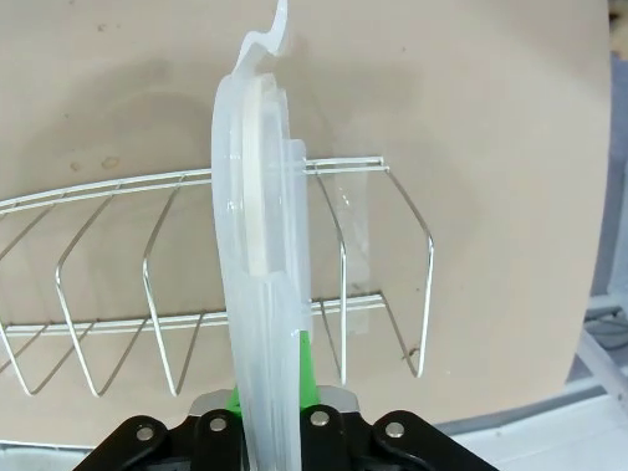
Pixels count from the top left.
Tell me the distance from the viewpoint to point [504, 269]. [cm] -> Roughly 28.3 centimeters.
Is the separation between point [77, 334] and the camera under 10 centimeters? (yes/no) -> no
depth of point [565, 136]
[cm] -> About 25.4 centimeters.
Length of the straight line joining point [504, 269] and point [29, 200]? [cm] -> The distance is about 30.7 centimeters.
